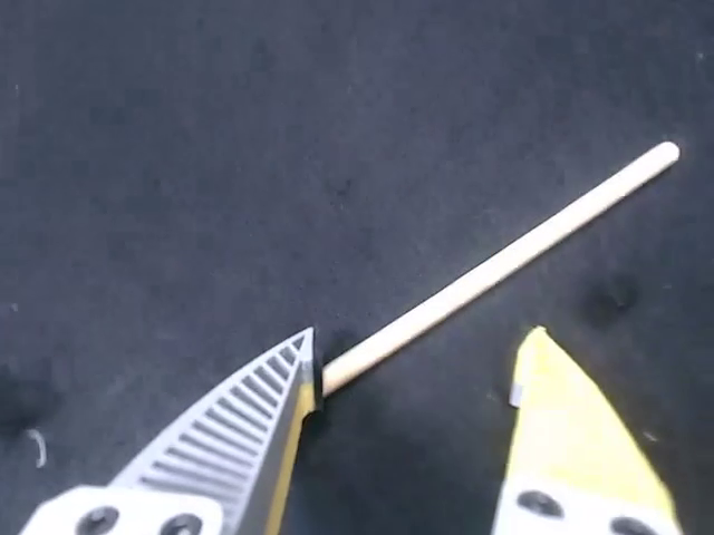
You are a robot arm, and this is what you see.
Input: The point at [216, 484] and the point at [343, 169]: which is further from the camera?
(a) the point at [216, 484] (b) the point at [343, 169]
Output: (b) the point at [343, 169]
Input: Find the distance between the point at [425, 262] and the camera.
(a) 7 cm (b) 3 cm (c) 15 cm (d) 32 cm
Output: (c) 15 cm
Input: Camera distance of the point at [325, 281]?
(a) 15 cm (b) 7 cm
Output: (a) 15 cm
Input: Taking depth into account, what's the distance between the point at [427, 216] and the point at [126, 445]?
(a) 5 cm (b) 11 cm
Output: (b) 11 cm
